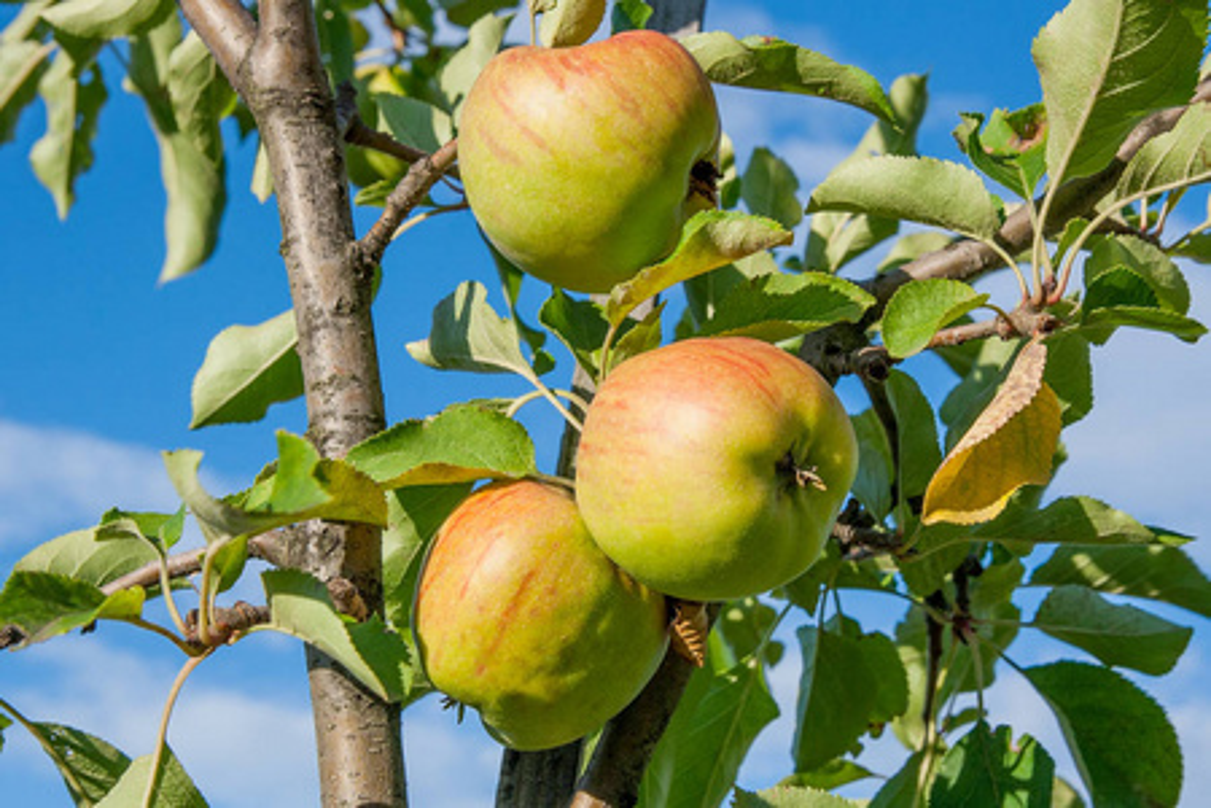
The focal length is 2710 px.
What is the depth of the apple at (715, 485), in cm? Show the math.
Opposite edges: (575, 468), (858, 468)
True size: about 7.5 cm
Size in the image = 858 - 575 = 283 px
Depth = focal length * true size / size in the image = 2710 * 7.5 / 283 = 71.8 cm
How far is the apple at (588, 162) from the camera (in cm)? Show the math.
Opposite edges: (457, 162), (716, 162)
True size: about 7.2 cm
Size in the image = 716 - 457 = 259 px
Depth = focal length * true size / size in the image = 2710 * 7.2 / 259 = 75.3 cm
